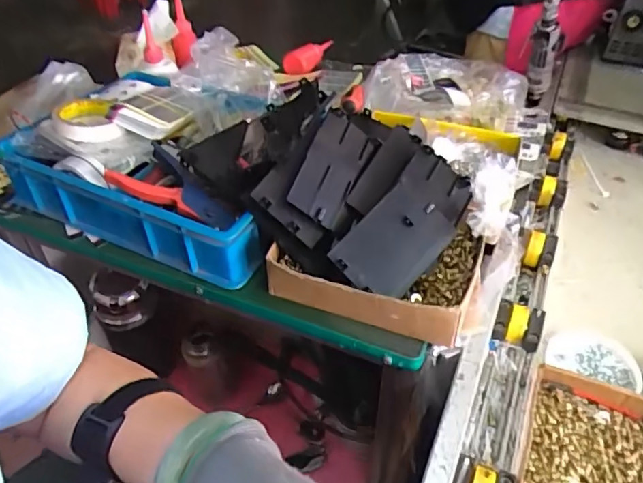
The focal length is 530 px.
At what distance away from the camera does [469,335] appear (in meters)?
0.547

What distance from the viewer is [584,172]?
0.908 metres

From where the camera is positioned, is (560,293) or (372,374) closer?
(560,293)

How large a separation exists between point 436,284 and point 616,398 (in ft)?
0.690

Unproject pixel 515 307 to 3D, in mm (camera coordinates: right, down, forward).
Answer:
(226, 77, 612)

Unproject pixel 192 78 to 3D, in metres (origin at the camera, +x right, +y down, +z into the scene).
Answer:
(-0.193, -0.244, 0.787)

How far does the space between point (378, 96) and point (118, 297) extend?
1.790 feet

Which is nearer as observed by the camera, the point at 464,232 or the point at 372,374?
the point at 464,232

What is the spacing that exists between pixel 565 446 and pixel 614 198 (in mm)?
519

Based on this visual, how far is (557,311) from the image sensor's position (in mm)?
679

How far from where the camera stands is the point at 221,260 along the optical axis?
22.66 inches

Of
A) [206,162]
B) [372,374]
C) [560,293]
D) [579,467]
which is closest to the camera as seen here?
[579,467]

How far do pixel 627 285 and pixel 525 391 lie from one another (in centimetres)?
29.3

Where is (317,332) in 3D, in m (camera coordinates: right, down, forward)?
(-0.005, 0.096, 0.556)

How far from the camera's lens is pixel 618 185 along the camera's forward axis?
90.7 centimetres

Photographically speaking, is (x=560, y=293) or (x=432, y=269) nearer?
(x=432, y=269)

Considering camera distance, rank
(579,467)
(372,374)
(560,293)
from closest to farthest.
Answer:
(579,467) → (560,293) → (372,374)

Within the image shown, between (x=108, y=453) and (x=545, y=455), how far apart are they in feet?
1.282

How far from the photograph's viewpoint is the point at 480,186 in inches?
23.42

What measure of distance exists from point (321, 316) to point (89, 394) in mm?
253

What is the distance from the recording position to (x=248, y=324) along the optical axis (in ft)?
2.847

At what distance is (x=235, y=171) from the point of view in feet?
1.883

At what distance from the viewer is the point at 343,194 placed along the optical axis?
572 mm
